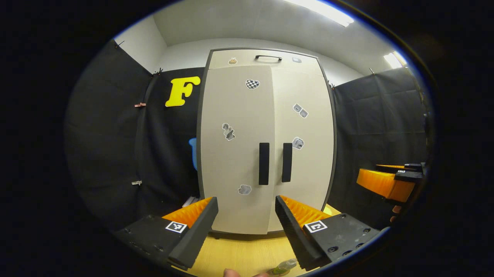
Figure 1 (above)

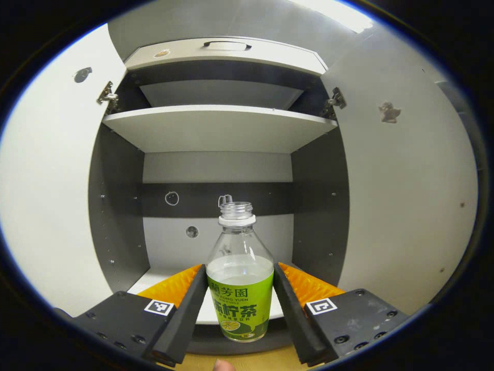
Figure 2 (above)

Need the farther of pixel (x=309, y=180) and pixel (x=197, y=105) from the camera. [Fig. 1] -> Pixel (x=197, y=105)
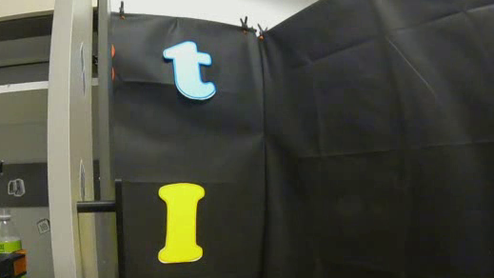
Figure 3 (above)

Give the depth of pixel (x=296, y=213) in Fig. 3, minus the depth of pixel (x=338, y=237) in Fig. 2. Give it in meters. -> 0.770 metres
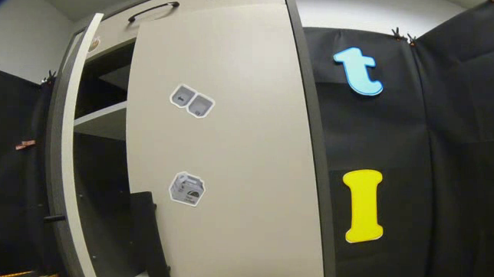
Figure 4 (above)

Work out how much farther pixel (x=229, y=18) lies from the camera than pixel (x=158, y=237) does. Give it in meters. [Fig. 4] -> 0.103 metres
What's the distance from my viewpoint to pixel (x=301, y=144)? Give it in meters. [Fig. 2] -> 0.453 metres
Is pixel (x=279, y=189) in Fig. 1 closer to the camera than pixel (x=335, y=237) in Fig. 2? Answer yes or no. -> No
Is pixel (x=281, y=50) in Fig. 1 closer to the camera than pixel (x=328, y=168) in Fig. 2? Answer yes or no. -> No
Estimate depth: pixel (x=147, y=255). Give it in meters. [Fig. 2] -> 0.417 metres
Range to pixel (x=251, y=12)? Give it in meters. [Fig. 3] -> 1.511 metres
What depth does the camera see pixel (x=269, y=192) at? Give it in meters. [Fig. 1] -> 0.387 metres
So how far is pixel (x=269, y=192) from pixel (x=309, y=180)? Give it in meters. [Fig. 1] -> 0.160 metres
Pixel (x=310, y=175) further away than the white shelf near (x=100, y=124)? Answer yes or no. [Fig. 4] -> No
